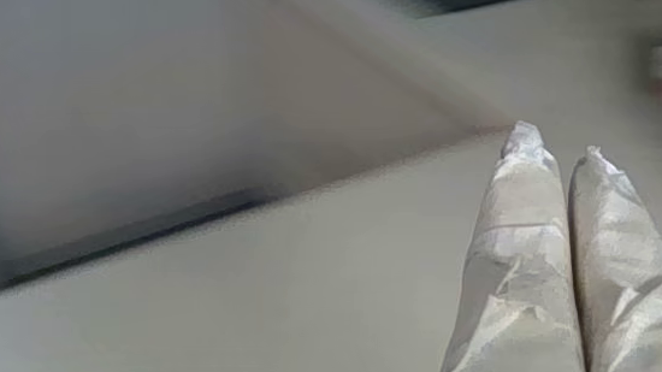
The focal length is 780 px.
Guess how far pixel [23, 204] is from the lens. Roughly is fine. 1.9 meters.
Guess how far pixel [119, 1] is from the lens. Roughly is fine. 1.8 meters.
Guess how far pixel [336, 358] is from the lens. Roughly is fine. 0.7 meters.
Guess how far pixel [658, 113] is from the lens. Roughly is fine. 1.0 meters.
